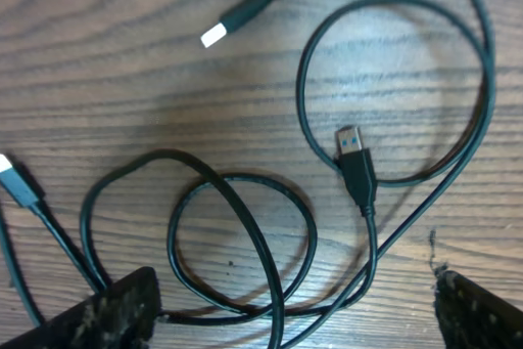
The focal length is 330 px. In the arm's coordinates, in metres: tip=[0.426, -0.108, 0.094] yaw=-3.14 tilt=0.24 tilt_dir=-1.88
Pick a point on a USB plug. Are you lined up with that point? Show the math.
USB plug: at (354, 161)
Going straight down, the gripper lands at: (286, 188)
Gap right in the image ≈ 0.036 m
Gap up in the image ≈ 0.018 m
Image right, in the arm's axes = (cos(yaw), sin(yaw)) = (cos(-3.14), sin(-3.14)) = (-1.000, -0.002)
Image up, in the arm's axes = (-sin(yaw), cos(yaw)) = (0.002, -1.000)
Move = gap right × image right + gap up × image up = 0.036 × (-1.000, -0.002) + 0.018 × (0.002, -1.000) = (-0.036, -0.018) m
New position = tip + move = (0.426, -0.108) + (-0.036, -0.018) = (0.390, -0.126) m
Distance to move = √((-0.036)² + (-0.018)²) = 0.040 m
Lined up (within 0.02 m)? 0.040 ≥ 0.02, so no
